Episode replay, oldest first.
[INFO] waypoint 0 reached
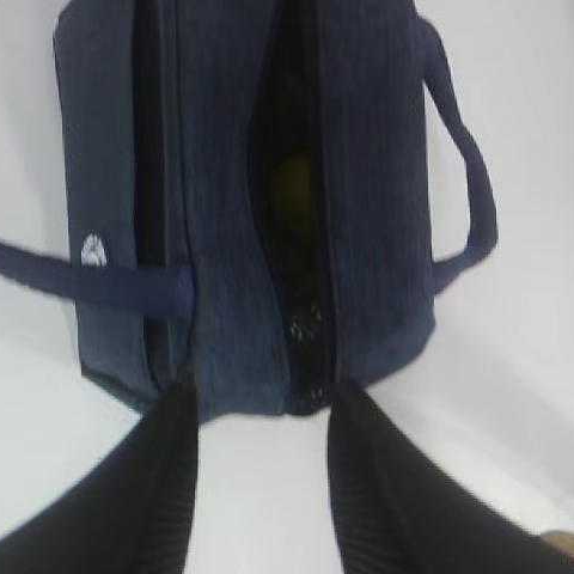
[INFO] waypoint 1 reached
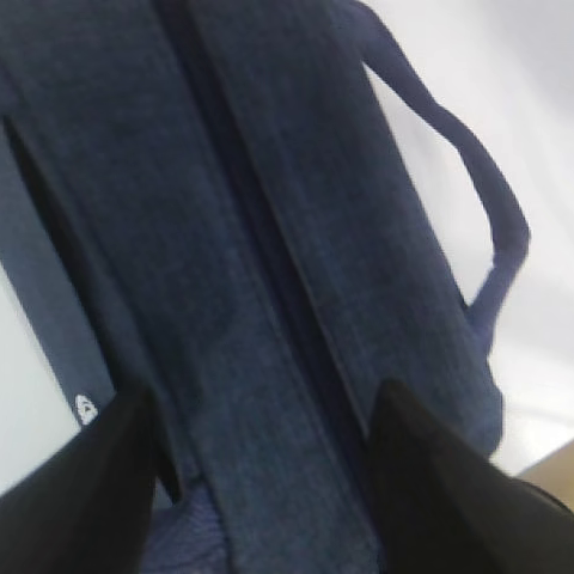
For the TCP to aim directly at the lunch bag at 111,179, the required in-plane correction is 3.5 cm to the left and 4.7 cm up.
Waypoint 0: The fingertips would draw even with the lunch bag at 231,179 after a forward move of 11.7 cm.
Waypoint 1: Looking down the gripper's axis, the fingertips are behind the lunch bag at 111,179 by 3.2 cm.
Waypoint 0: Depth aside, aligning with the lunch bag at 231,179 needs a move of 1.2 cm to the left and 2.8 cm up.
